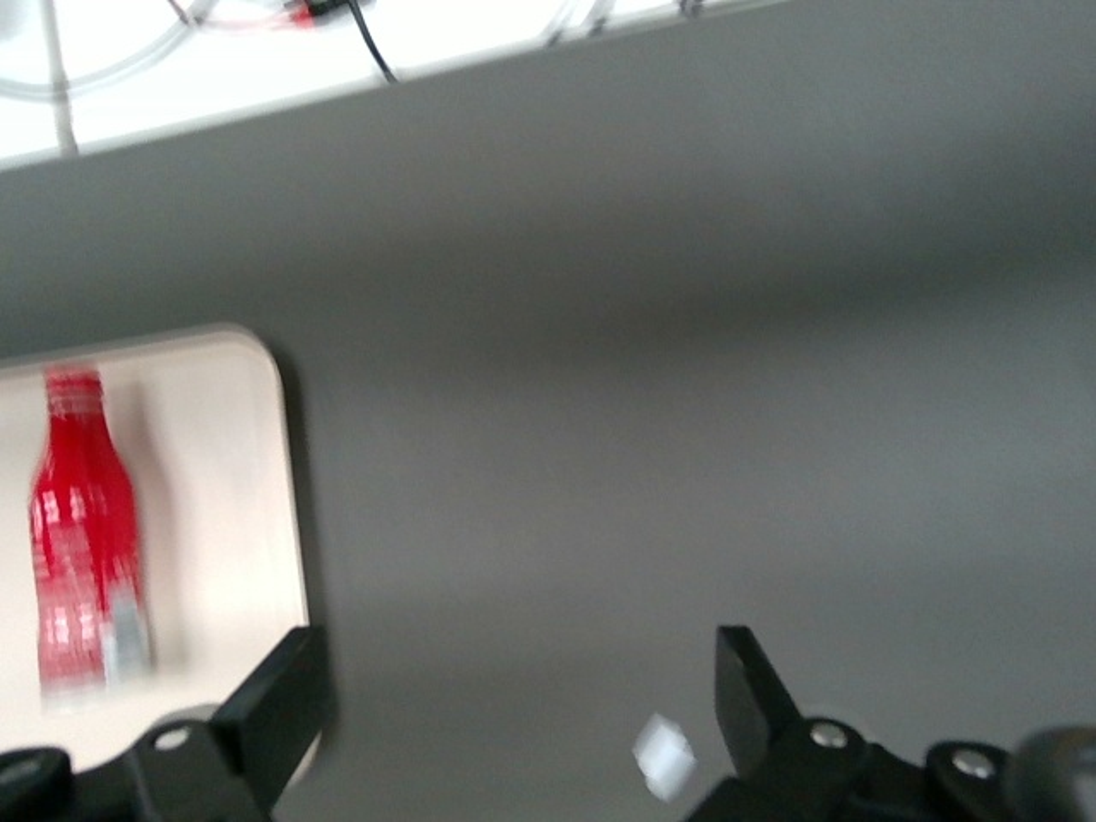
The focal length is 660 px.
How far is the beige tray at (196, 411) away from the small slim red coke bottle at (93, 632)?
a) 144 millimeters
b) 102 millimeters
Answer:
a) 144 millimeters
